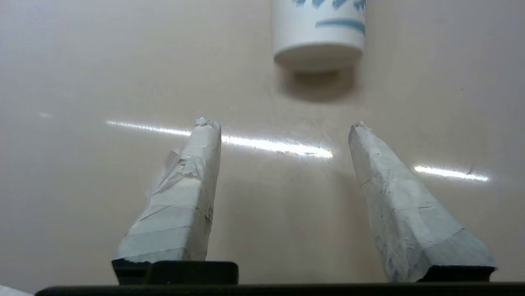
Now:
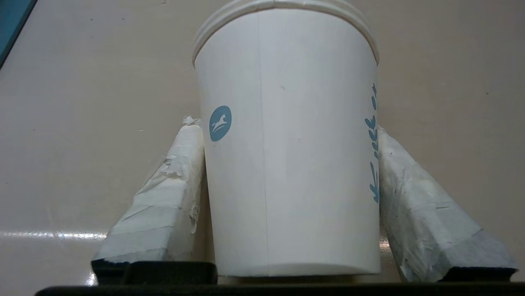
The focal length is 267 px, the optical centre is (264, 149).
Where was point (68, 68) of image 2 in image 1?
out of view
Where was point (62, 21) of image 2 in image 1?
out of view
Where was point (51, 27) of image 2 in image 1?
out of view
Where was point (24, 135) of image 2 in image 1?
out of view
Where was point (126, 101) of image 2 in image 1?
out of view
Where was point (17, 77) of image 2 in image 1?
out of view
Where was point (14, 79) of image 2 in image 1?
out of view
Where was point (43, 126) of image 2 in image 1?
out of view
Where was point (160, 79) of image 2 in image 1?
out of view
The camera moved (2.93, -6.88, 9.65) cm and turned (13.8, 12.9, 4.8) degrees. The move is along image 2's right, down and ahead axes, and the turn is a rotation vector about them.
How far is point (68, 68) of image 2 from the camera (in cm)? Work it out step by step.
In image 1: out of view, so can't triangulate
Depth by eye ≈ 16.0 cm
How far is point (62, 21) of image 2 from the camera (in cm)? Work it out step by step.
In image 1: out of view, so can't triangulate
Depth by eye ≈ 18.2 cm
